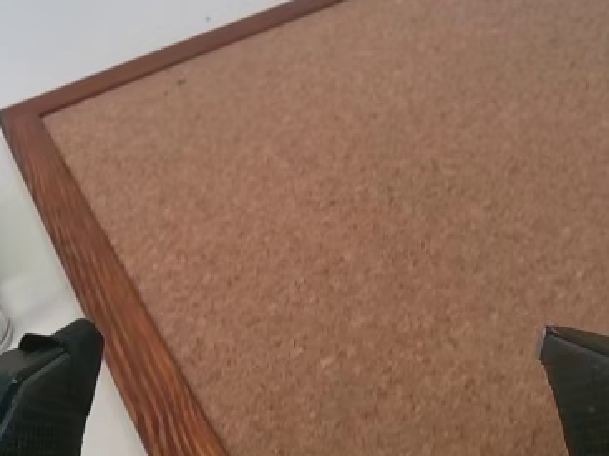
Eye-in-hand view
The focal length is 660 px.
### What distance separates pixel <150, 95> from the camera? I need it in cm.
31.3 cm

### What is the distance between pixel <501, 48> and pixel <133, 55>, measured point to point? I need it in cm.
19.2 cm

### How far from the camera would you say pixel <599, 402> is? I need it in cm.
8.6 cm

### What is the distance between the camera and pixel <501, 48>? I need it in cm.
30.2 cm

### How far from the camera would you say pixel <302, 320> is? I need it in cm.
19.6 cm

